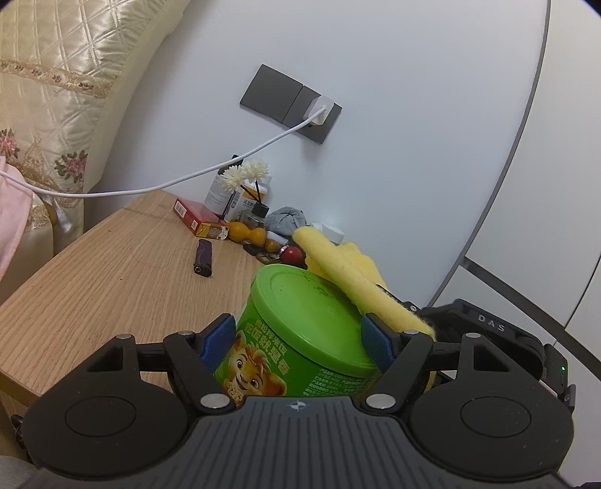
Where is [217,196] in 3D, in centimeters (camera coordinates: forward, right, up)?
(45.6, -13.9, 9.2)

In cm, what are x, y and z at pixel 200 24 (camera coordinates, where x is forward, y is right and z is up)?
(35.8, -17.7, 40.6)

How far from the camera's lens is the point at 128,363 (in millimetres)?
72

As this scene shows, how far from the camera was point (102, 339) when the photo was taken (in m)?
0.138

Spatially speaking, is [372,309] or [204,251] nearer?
[372,309]

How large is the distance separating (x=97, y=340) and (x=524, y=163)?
851 millimetres

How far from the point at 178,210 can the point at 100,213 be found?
0.208 meters

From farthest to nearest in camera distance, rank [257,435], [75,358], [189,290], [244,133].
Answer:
1. [244,133]
2. [189,290]
3. [75,358]
4. [257,435]

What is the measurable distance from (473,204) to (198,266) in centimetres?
64.7

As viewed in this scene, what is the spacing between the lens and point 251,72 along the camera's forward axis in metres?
0.418

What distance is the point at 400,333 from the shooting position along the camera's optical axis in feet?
0.350

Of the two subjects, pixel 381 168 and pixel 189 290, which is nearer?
pixel 189 290

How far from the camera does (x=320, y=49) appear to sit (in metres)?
0.421

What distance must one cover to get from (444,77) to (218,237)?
57.4 centimetres

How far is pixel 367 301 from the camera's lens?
14.4 cm

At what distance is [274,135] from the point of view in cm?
47.3

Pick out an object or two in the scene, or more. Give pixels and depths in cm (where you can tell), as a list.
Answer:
- white cable (187, 177)
- dark lighter (203, 258): 29.5 cm
- yellow cloth (349, 278)
- wooden table (113, 278): 19.4 cm
- quilted headboard (56, 86)
- green round container (300, 330)

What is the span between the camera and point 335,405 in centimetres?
5.9
